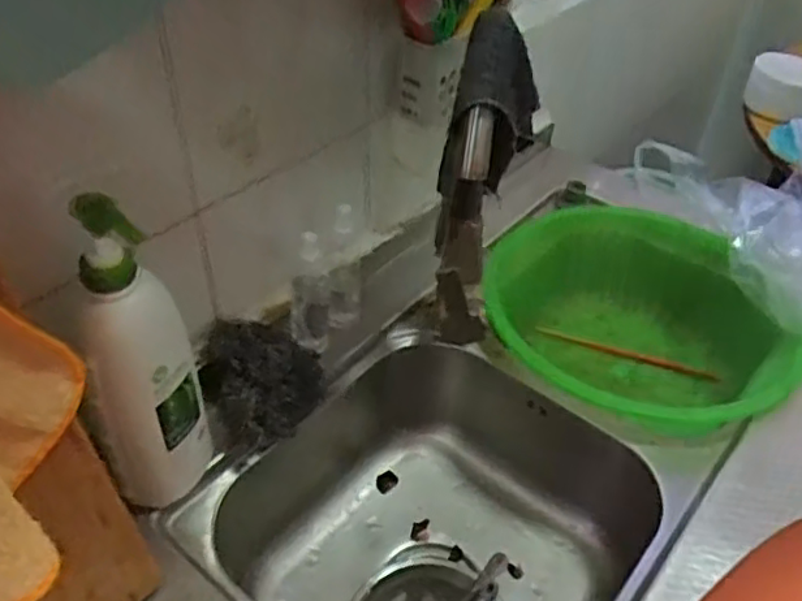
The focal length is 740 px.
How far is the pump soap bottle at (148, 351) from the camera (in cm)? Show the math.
Opposite edges: (99, 192), (164, 506)
Actual span ≈ 24.6 cm
Apparent span = sqrt((164 - 99)^2 + (506 - 192)^2) = 321 px
Depth = focal length * actual span / apparent span = 740 * 24.6 / 321 = 56.7 cm
